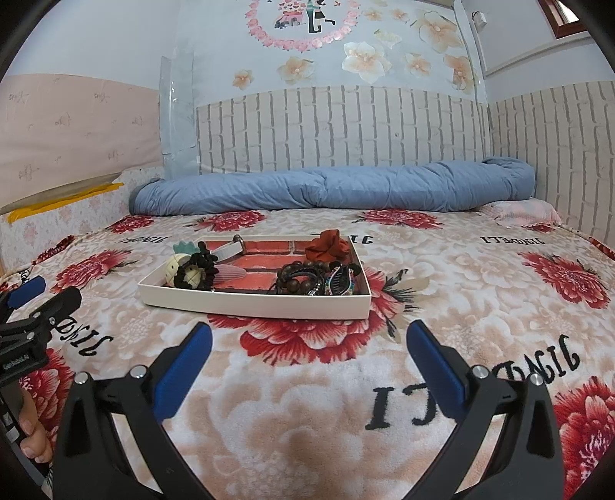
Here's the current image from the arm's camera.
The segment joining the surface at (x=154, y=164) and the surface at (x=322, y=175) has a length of 103.9 cm.
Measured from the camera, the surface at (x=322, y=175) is 92.7 cm away.
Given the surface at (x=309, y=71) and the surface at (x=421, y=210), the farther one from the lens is the surface at (x=309, y=71).
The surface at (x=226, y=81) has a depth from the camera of 109.5 cm.
